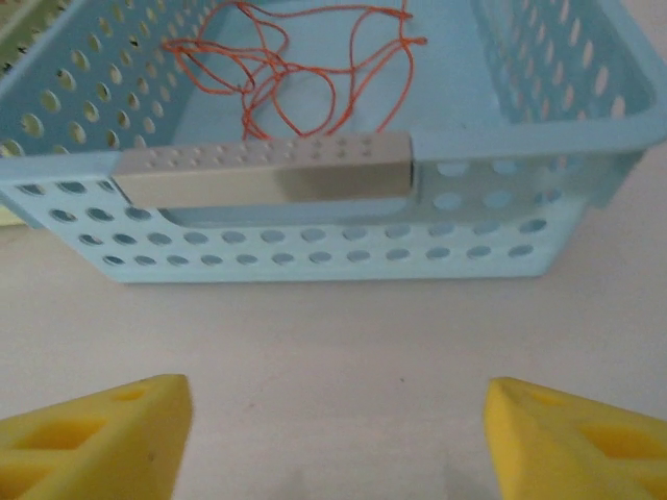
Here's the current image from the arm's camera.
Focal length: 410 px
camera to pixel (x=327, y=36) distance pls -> Roughly 29.1 centimeters.
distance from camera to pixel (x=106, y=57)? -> Roughly 19.4 centimeters.
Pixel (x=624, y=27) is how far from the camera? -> Roughly 11.7 centimeters.
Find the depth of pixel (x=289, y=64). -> Roughly 25.6 centimeters.
